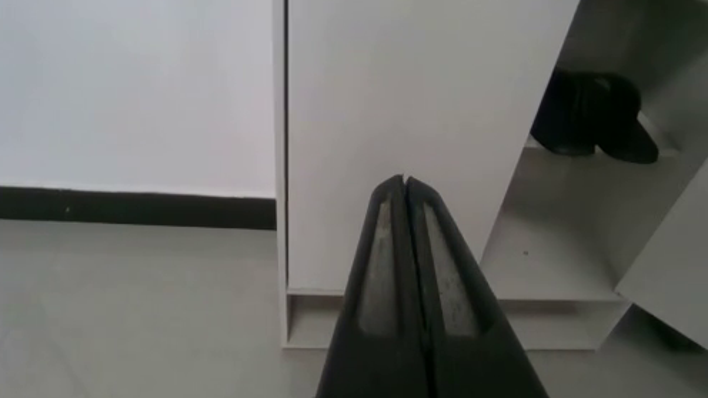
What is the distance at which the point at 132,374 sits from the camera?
0.534 metres

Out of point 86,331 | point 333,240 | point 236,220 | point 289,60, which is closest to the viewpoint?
point 289,60

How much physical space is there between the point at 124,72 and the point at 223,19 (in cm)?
14.0

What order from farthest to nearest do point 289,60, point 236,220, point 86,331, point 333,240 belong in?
point 236,220 → point 86,331 → point 333,240 → point 289,60

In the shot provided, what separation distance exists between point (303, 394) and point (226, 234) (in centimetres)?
26.7

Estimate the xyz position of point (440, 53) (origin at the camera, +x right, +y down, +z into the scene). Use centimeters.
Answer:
(6.1, -10.2, 32.9)

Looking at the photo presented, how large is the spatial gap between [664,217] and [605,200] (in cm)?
10.9

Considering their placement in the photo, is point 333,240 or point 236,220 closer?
point 333,240

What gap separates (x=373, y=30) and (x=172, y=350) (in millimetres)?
448

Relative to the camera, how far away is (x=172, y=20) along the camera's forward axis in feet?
1.731

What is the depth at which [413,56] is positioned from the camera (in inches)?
12.94

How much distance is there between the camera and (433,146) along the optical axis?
14.94 inches

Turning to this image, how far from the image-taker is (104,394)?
1.690 ft

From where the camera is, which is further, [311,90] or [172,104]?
[172,104]

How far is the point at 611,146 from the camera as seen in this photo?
1.483ft

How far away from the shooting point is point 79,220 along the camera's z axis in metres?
0.683

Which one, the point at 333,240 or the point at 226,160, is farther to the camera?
the point at 226,160

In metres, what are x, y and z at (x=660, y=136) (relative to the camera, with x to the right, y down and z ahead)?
(0.329, -0.068, 0.490)

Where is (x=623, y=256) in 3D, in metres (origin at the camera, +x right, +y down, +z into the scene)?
(0.325, 0.069, 0.549)

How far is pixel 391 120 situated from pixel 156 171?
417 millimetres

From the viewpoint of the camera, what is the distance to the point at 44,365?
1.754ft

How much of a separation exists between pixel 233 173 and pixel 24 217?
0.311m

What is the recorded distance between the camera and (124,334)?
0.569 meters
